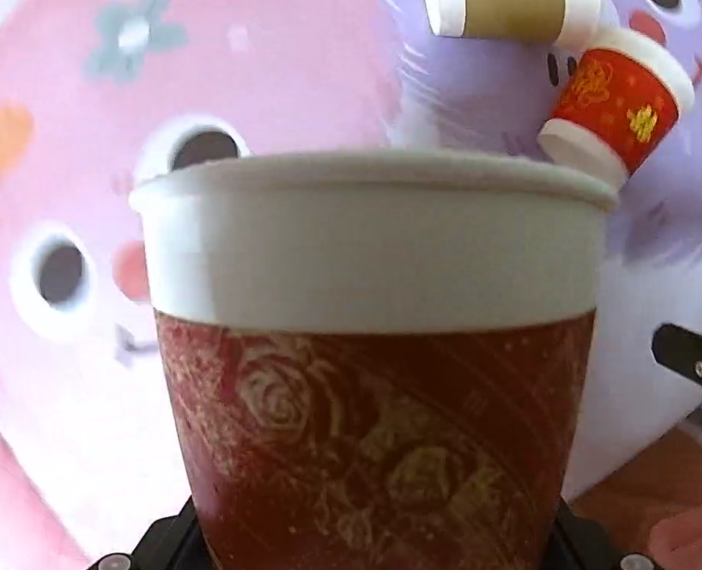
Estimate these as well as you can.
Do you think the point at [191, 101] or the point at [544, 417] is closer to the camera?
the point at [544, 417]

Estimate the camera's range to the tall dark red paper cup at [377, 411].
around 60 mm

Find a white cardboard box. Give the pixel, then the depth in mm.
not visible

